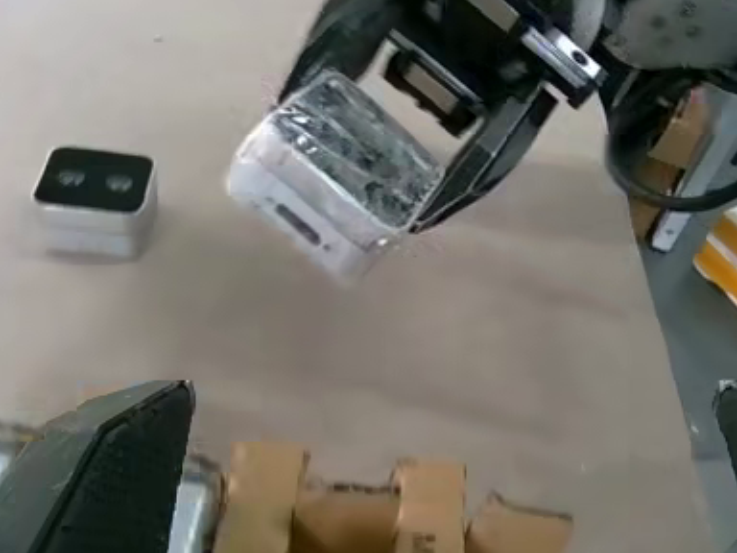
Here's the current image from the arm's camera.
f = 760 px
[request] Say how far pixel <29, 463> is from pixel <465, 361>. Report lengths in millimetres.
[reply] 219 mm
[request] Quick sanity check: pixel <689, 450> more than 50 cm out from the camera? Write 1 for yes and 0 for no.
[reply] 0
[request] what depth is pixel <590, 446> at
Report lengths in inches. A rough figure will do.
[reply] 10 in
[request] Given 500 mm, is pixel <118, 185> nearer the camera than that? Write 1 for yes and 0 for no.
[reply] 1
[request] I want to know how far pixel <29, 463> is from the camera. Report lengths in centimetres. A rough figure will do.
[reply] 7 cm
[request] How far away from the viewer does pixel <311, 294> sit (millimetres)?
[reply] 292 mm
